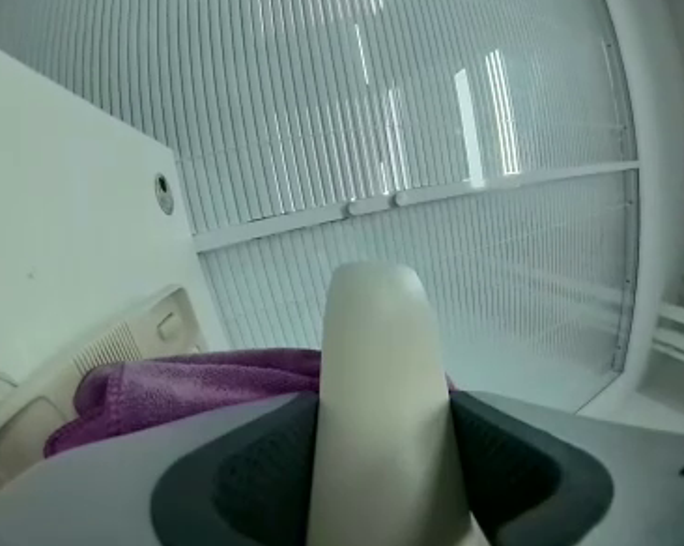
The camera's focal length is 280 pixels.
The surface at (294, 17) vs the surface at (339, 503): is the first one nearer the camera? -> no
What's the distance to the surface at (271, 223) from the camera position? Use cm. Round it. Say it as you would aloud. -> fifty-six centimetres
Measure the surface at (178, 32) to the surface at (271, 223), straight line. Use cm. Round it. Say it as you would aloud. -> forty-six centimetres
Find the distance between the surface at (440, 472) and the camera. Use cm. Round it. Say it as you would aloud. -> nine centimetres
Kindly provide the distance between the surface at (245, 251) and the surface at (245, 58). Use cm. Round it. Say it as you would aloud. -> forty centimetres
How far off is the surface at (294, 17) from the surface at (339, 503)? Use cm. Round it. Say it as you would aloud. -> seventy-five centimetres
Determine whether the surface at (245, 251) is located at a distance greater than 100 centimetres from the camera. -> no
